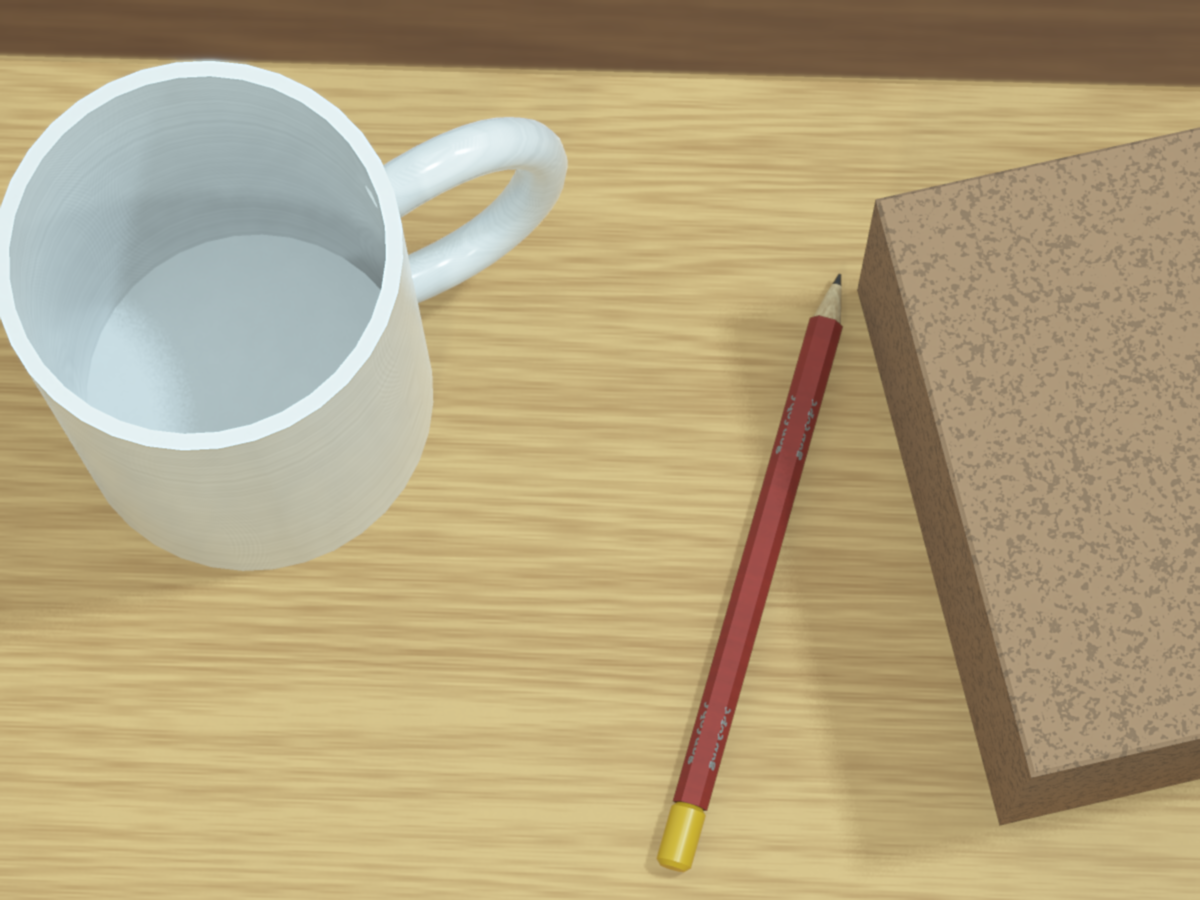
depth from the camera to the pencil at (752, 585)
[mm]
659 mm

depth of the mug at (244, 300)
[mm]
679 mm

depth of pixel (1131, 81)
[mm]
1639 mm

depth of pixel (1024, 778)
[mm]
606 mm

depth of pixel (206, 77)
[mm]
600 mm

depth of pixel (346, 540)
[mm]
667 mm

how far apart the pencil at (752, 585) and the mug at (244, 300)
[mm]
121 mm

